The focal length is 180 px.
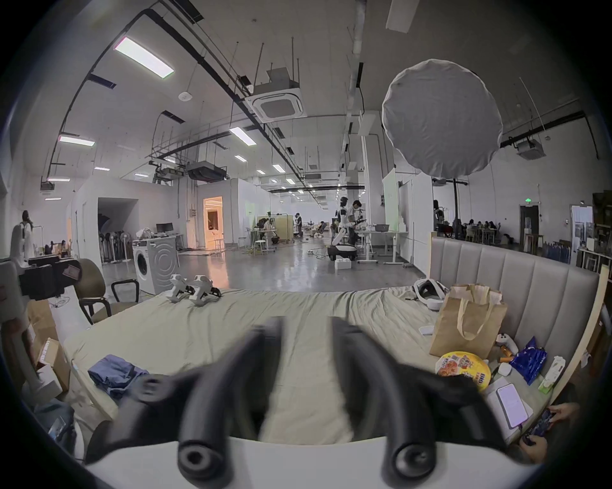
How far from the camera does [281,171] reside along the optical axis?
760.7cm

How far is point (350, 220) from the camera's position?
4355mm

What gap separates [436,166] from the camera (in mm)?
977

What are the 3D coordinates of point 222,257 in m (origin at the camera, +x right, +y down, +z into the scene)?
(-2.665, 0.409, 5.431)

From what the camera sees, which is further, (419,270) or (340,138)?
(340,138)

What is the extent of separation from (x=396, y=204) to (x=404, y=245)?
976mm

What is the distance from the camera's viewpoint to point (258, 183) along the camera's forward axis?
7934 millimetres

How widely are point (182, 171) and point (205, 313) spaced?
8033 mm

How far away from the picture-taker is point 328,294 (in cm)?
113.1

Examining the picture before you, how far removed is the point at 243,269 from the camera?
158.29 inches

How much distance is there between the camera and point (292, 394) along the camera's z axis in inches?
15.38

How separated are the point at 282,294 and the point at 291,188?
6.99 m

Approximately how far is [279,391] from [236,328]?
16.20 inches

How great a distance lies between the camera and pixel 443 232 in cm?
311.6

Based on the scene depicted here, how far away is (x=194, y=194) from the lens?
273.88 inches

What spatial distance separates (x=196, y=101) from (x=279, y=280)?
240.71 inches

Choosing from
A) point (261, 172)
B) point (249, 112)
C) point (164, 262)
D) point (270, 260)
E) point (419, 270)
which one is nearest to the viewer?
point (164, 262)

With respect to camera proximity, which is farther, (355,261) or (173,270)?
(355,261)

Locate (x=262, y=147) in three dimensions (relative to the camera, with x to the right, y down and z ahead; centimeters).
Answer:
(-185.6, -413.9, 683.3)

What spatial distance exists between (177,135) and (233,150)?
267.3 cm

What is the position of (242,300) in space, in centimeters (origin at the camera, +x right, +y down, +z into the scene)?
(-40.0, 34.9, 105.8)

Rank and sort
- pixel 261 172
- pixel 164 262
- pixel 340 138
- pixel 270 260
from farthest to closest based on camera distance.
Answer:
1. pixel 261 172
2. pixel 340 138
3. pixel 270 260
4. pixel 164 262

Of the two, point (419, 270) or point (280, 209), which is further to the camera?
point (280, 209)
